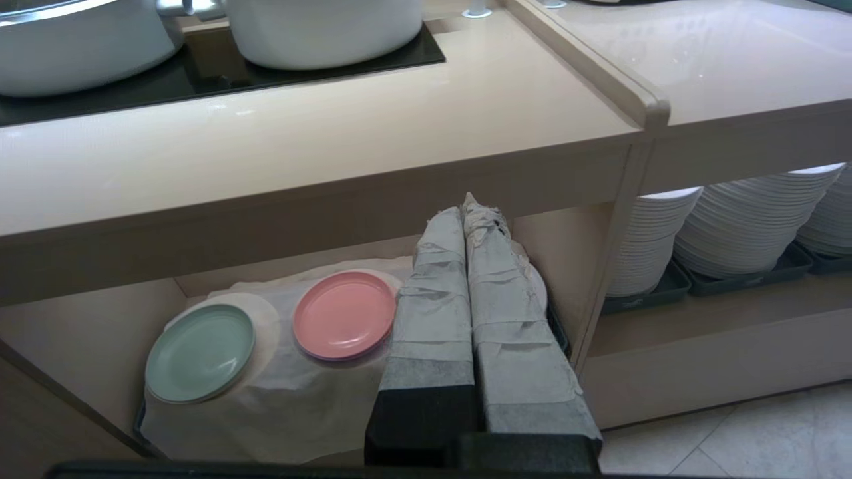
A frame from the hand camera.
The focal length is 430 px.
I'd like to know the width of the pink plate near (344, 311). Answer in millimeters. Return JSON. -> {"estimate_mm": 193}
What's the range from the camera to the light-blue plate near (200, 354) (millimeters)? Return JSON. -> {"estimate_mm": 767}
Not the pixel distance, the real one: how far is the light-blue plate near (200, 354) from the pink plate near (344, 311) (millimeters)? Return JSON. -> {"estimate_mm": 270}
